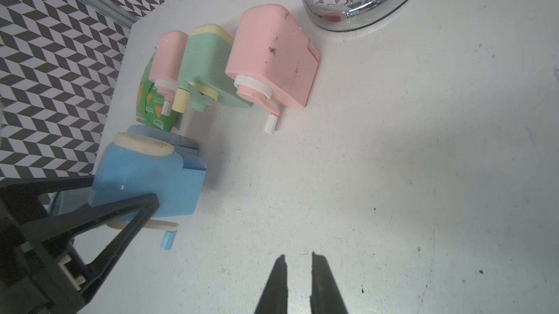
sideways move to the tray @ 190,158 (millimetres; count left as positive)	+108
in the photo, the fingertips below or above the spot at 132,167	below
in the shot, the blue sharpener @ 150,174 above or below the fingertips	above
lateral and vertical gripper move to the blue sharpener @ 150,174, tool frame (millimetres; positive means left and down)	+131, +33
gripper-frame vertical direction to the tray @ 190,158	down
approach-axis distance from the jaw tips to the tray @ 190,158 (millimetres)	145
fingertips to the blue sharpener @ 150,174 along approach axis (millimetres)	107
